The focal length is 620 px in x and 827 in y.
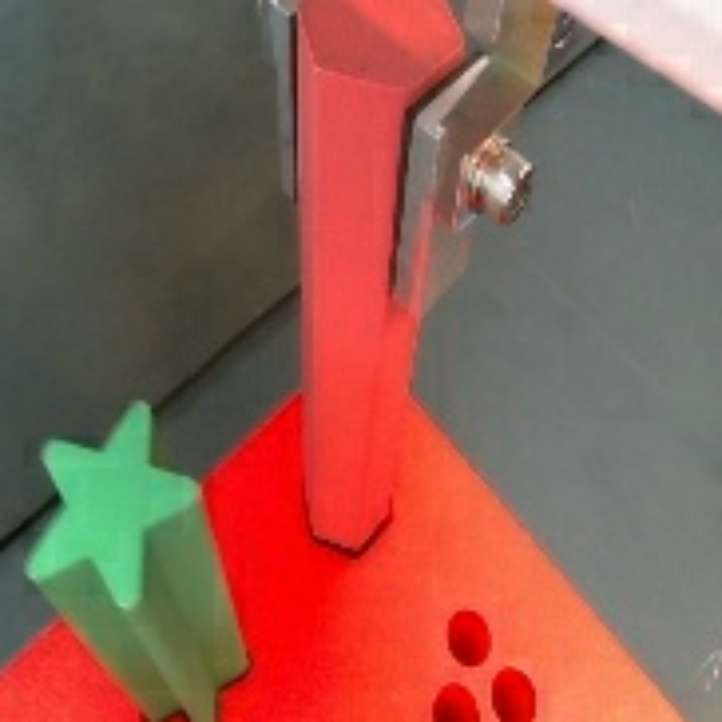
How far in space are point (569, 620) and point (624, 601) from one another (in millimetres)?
72

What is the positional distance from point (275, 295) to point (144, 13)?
12.0 centimetres

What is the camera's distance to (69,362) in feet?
0.908

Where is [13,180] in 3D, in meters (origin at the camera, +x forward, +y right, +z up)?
(0.258, -0.150, 0.058)

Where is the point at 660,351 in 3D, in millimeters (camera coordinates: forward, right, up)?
(339, 160, 4)

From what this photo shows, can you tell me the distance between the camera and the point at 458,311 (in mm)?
344

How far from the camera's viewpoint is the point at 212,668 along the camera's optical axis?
0.627ft

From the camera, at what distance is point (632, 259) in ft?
1.202

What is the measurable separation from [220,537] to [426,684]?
8.3cm

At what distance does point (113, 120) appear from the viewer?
10.93 inches

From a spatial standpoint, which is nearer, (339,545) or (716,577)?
(339,545)

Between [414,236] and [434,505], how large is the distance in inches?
4.76

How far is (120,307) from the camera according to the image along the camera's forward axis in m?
0.287

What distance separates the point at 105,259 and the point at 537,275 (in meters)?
0.232

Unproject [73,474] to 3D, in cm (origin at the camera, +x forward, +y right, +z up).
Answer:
(12.8, -6.1, -1.8)

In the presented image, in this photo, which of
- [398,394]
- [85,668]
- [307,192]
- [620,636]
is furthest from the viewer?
[620,636]

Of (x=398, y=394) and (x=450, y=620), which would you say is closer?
(x=398, y=394)

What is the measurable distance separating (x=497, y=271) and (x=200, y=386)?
172 mm

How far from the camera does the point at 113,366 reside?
0.288m

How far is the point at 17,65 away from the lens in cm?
25.5

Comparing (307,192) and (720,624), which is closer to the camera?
(307,192)

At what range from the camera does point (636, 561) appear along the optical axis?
0.942 ft

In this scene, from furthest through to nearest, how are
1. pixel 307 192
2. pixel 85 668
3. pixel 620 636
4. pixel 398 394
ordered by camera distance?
1. pixel 620 636
2. pixel 85 668
3. pixel 398 394
4. pixel 307 192
